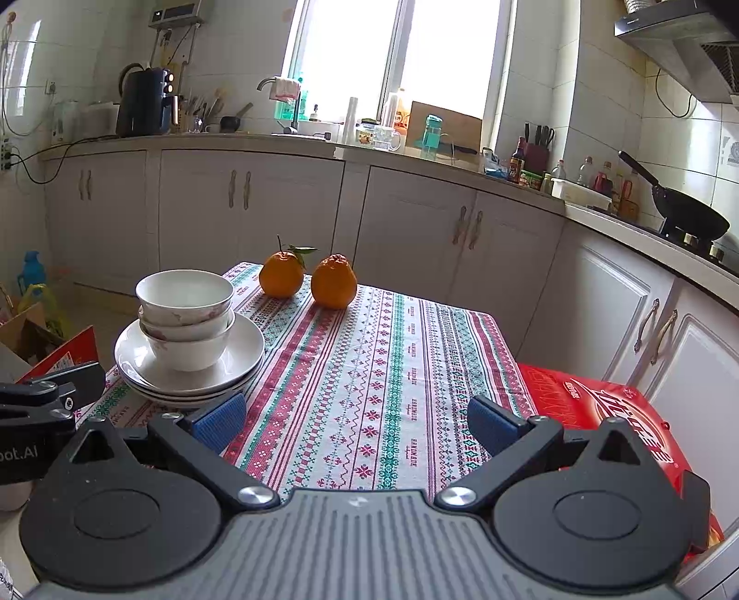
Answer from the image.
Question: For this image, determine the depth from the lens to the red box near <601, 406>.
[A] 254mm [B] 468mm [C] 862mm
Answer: [B] 468mm

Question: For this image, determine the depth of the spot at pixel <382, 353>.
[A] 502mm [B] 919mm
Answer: [A] 502mm

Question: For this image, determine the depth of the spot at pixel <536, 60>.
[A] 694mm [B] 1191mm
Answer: [B] 1191mm

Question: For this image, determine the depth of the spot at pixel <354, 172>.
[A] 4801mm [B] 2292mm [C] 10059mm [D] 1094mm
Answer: [D] 1094mm

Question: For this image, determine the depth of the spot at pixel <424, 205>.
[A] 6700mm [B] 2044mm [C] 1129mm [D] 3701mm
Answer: [C] 1129mm

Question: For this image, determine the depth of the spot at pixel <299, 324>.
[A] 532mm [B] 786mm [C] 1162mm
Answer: [A] 532mm

